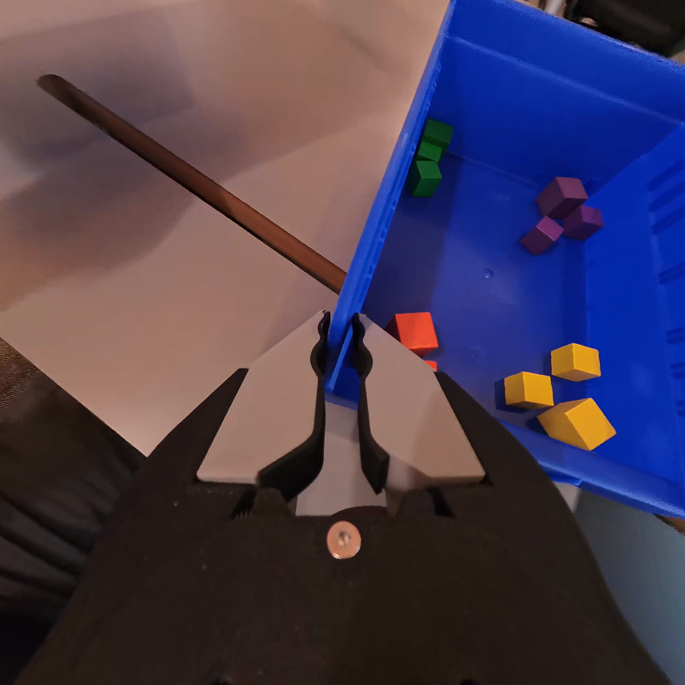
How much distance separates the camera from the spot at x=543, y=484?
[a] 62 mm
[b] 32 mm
a
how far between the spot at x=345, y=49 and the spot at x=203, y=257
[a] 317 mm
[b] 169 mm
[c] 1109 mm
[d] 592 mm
a
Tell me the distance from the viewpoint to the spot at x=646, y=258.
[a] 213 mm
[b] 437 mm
a
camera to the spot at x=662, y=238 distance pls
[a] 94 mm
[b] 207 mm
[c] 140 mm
b
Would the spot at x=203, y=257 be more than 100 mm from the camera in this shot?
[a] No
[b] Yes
b
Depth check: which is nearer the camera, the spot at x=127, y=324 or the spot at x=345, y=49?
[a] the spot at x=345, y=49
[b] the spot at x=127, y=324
b
